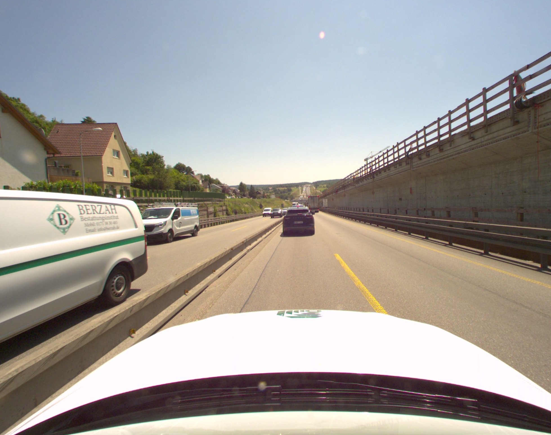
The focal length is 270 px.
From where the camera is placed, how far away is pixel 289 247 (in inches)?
411

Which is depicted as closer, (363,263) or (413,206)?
(363,263)

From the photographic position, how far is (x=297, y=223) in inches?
574

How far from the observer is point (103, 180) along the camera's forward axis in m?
38.5

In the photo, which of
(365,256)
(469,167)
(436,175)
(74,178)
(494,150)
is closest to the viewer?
(365,256)

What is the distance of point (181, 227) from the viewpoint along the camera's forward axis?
16.2 meters

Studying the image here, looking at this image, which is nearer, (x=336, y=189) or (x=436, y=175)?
(x=436, y=175)

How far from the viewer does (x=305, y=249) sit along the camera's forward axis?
9739mm

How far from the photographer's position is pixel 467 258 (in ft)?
24.0

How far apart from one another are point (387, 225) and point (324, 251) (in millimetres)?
12385

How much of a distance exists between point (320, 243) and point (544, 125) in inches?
339

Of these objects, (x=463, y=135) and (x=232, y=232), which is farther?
(x=232, y=232)

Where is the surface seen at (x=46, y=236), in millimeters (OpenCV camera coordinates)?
(-2956, 242, 3815)

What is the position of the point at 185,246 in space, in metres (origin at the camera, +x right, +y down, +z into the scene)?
(-4.01, 1.28, 12.80)

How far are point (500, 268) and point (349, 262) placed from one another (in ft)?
11.5

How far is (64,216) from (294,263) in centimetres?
506

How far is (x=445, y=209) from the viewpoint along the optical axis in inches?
536

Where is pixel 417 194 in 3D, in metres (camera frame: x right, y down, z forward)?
(10.97, -1.75, 20.07)

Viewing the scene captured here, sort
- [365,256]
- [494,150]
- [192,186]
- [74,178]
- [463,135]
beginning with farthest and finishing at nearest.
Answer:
[192,186] → [74,178] → [463,135] → [494,150] → [365,256]

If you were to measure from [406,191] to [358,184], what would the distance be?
45.2ft

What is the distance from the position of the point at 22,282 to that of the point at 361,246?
30.1 ft

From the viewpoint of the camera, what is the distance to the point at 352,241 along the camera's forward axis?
38.5ft

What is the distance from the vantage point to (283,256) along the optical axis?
28.5 feet
